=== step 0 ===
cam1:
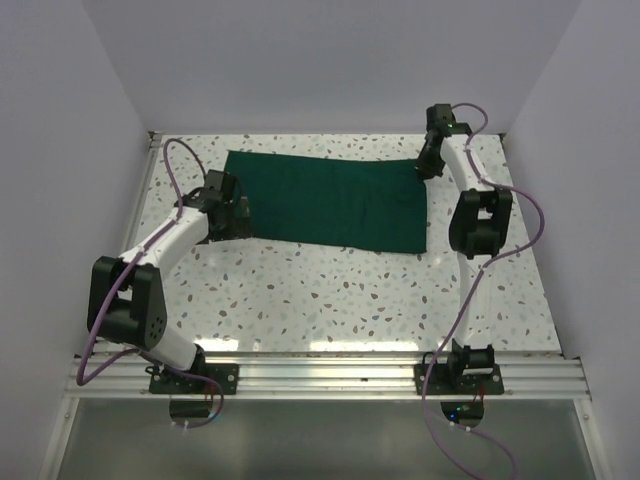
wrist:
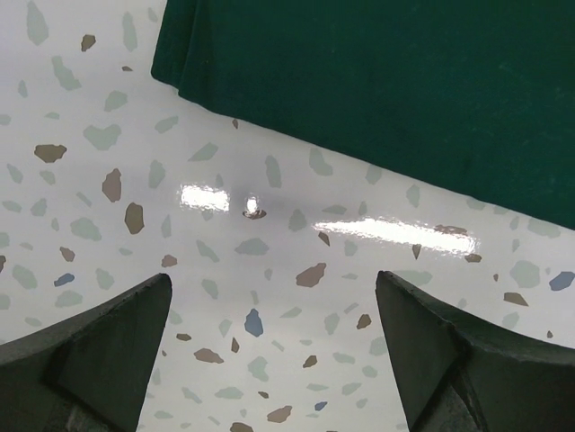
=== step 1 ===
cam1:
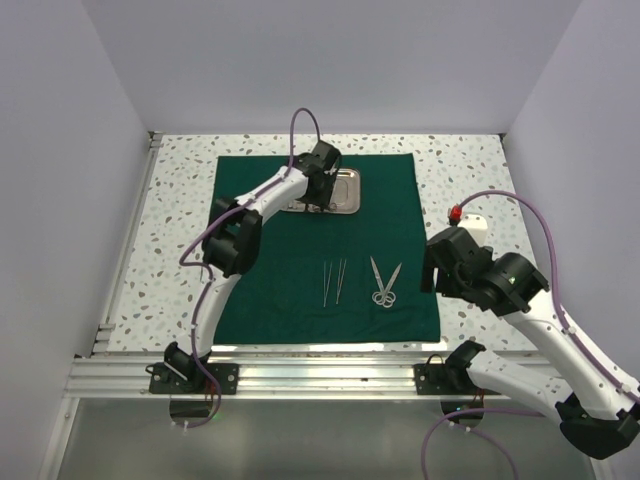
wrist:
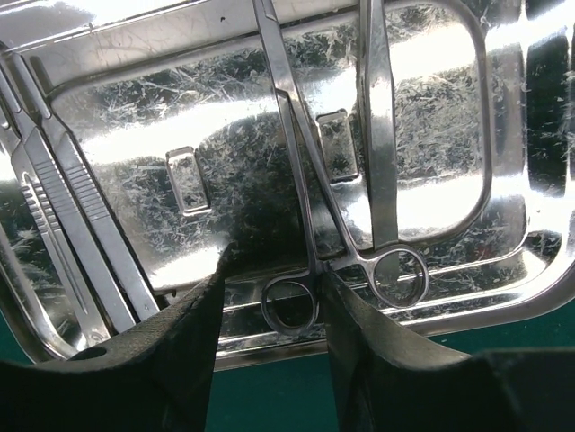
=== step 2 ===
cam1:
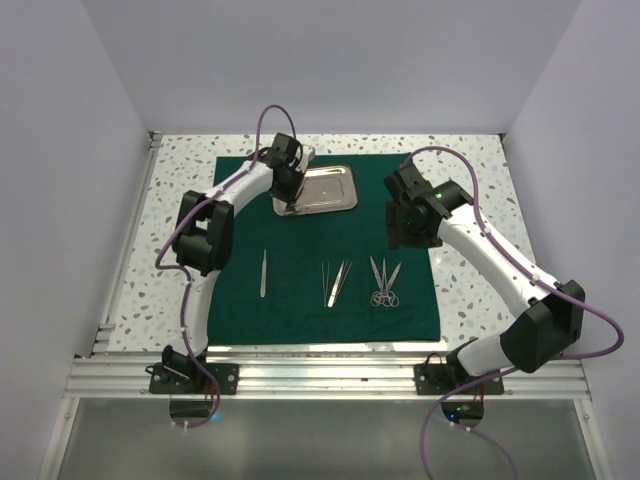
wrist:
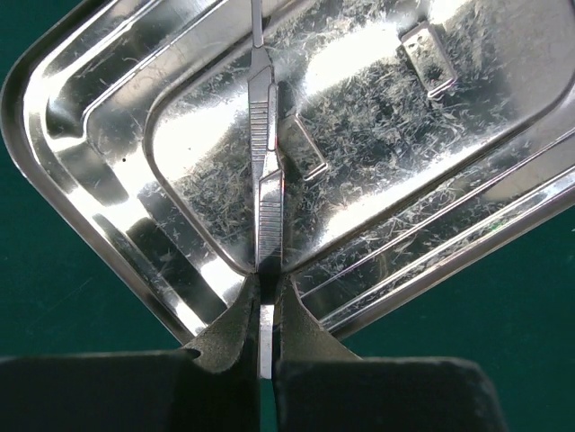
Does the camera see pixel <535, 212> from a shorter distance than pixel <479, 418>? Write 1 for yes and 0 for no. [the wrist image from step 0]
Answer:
0
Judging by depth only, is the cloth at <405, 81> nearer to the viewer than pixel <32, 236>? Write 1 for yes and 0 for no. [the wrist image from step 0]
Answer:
1
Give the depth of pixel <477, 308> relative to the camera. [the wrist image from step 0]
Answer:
22.6 cm
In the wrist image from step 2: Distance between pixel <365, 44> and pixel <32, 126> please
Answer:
13.6 cm
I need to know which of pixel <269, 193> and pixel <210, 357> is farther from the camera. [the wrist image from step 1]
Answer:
Pixel <269, 193>
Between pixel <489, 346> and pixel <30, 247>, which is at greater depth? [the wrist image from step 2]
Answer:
Pixel <489, 346>
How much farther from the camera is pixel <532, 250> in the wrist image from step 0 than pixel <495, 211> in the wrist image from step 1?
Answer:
7.5 cm
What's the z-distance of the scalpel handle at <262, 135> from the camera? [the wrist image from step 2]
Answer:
13.0 cm
